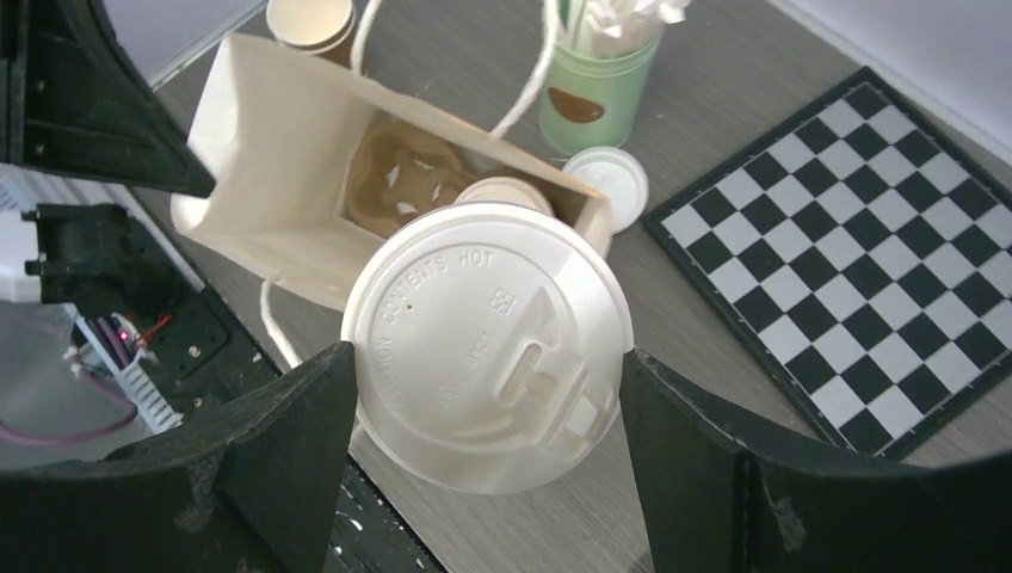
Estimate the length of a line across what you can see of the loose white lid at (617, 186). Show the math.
True size ~ 8.8 cm
Edge pixels: (588, 149), (640, 215)
Size in the image = sqrt((640 - 588)**2 + (215 - 149)**2) = 84 px
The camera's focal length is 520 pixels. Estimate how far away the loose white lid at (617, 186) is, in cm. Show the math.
Depth = focal length * true size / size in the image = 520 * 8.8 / 84 = 54.5 cm
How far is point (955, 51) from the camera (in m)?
0.54
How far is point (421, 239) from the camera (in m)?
0.14
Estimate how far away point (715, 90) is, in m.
0.59
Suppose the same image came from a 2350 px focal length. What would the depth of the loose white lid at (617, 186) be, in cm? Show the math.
Depth = focal length * true size / size in the image = 2350 * 8.8 / 84 = 246.2 cm
